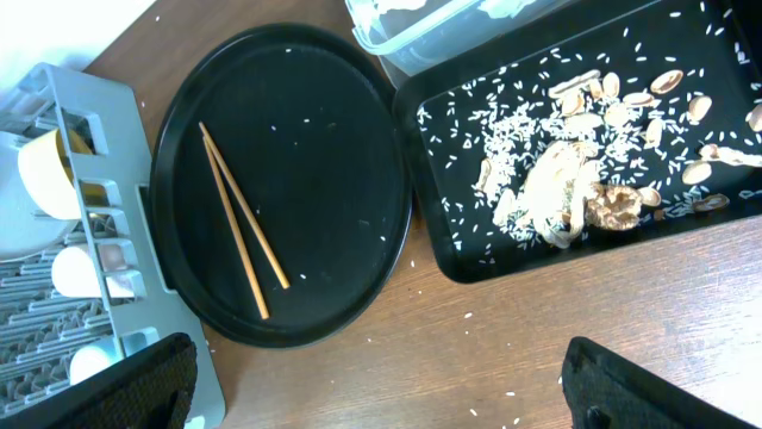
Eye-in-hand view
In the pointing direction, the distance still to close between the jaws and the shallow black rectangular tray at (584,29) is 284 mm.
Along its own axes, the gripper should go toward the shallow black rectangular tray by 170 mm right and 78 mm up.
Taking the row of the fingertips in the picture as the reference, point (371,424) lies below it.
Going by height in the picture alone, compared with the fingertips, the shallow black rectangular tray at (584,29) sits higher.
